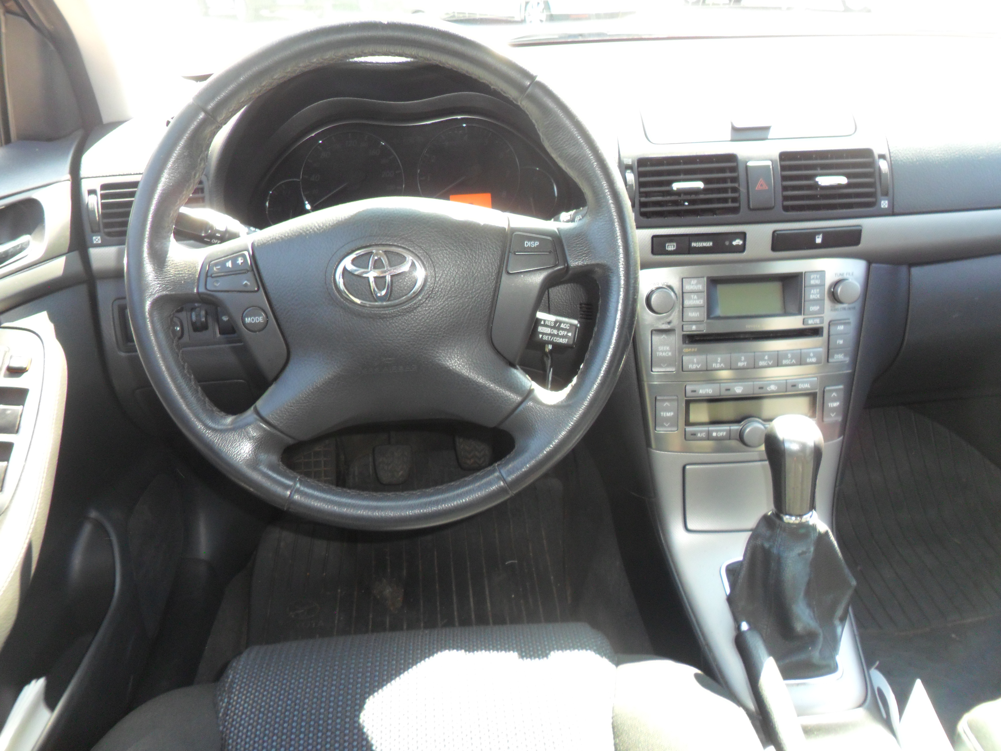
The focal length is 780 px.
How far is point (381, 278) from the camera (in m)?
0.56
